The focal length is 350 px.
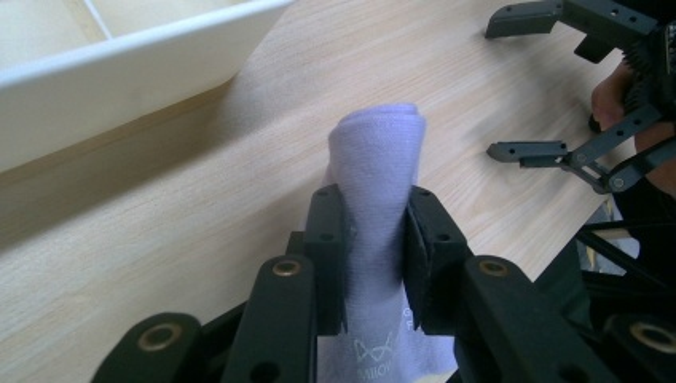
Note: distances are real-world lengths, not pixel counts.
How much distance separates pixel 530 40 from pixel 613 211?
1.50 m

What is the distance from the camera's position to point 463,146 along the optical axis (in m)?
0.22

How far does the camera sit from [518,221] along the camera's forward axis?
9.29 inches

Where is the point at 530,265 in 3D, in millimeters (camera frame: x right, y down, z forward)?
(133, 51, 239)

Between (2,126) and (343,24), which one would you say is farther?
(343,24)

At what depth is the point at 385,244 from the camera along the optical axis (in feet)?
0.31

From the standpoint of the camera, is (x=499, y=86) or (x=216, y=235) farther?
(x=499, y=86)

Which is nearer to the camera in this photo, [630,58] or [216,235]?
[216,235]

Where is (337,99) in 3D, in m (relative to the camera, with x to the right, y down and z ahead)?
(-0.001, -0.047, 0.176)

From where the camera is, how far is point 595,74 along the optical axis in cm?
29.2

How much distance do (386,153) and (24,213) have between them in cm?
12.4

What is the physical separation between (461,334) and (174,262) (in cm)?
11.2

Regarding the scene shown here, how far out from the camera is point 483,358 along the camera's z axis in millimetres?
64

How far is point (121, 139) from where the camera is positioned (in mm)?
131

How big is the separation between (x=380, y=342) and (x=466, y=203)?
143mm

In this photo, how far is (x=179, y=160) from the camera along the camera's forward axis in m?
0.14

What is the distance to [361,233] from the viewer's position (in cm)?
9.4
